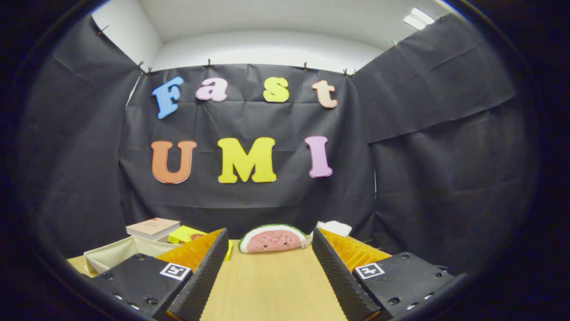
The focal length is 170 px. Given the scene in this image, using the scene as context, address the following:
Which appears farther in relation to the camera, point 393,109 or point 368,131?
point 368,131

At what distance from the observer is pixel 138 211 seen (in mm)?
785

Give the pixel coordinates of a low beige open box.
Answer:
(117, 255)

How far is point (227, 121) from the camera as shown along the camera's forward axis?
3.501 feet

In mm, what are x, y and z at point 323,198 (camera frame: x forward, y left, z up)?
(1081, -255, -286)

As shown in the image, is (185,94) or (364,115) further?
(364,115)

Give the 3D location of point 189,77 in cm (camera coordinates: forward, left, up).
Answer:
(107.4, 77.3, 77.5)

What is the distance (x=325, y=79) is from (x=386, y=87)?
1.783 feet

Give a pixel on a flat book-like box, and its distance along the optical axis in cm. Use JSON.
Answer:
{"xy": [153, 227], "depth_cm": 55.0}

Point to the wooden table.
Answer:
[271, 288]

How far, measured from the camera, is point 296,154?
109.5 cm

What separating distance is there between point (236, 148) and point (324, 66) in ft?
3.891

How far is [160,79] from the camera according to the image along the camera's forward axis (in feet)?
3.347

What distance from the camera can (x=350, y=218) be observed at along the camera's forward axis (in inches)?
41.52

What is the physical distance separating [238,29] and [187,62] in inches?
33.81

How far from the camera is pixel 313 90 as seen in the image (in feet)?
4.029

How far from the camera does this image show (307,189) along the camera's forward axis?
1055 mm

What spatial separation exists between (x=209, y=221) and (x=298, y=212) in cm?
56.0

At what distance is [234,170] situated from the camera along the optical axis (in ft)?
3.346

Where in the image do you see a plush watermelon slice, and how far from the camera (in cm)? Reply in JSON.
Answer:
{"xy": [271, 239], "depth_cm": 64.9}

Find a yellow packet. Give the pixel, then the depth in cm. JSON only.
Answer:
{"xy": [187, 233], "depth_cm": 59.8}
